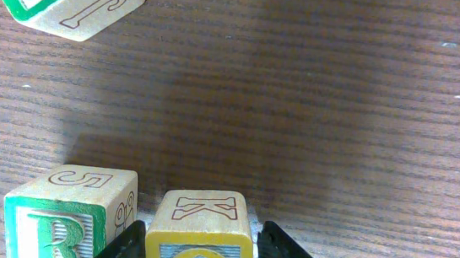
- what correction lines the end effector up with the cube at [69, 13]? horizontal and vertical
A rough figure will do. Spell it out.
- left by thirty-four millimetres, then up by seventy-one millimetres
